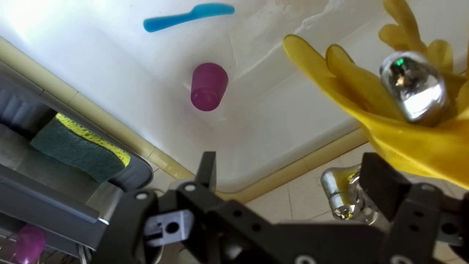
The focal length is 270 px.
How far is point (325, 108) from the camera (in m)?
0.492
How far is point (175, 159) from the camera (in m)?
0.518
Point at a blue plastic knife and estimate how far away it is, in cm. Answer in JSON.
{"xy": [188, 16], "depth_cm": 50.1}
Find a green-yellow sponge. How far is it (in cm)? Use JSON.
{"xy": [81, 146], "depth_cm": 37.8}
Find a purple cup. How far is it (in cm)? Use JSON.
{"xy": [209, 86], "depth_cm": 50.9}
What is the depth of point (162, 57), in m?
0.551
